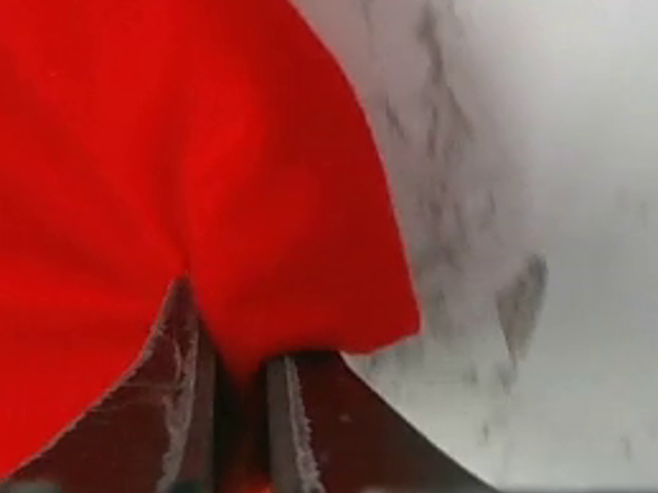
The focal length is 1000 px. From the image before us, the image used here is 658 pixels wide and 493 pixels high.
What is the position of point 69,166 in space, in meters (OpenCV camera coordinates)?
(-0.040, -0.012, 0.149)

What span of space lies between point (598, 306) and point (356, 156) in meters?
0.038

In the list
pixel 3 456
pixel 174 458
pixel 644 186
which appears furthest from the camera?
pixel 3 456

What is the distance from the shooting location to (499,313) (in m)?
0.142

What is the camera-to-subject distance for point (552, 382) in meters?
0.143

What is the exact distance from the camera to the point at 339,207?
0.131 meters

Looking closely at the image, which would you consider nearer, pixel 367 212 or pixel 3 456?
pixel 367 212

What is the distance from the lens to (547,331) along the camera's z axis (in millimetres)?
140

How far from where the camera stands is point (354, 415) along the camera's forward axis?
9.6 cm

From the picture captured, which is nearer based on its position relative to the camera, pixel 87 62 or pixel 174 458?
pixel 174 458

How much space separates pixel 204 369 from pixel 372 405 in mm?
22

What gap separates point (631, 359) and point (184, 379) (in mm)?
64

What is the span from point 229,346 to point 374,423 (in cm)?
3.4

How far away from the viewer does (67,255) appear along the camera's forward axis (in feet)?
0.512

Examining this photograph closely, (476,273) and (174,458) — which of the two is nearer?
(174,458)

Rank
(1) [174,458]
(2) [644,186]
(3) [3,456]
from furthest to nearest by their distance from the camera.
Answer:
(3) [3,456] > (2) [644,186] > (1) [174,458]

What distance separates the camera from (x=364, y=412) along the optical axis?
97mm

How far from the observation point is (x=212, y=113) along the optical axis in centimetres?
13.1

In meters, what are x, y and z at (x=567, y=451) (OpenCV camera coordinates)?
(0.033, 0.029, 0.145)

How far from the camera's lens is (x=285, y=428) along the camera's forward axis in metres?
0.094

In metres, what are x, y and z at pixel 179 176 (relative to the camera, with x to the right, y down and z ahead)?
(-0.021, -0.010, 0.135)

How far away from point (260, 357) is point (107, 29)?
2.01 inches
